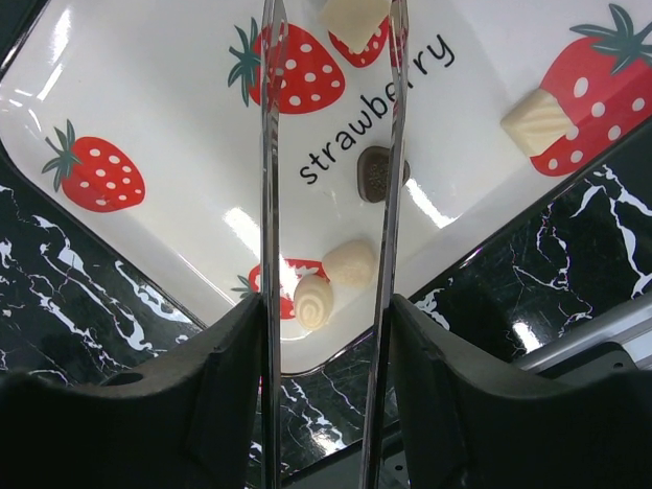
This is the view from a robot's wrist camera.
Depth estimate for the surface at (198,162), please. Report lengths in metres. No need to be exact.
0.25 m or so.
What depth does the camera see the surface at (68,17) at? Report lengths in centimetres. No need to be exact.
It's roughly 22 cm from the lens.
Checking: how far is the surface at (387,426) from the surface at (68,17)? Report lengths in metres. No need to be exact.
0.34 m or so.
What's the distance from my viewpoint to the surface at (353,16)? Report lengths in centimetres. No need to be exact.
Its depth is about 20 cm.
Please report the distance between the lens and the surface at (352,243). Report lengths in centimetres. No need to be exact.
About 26 cm from the camera.
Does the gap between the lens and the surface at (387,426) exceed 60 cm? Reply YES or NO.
NO
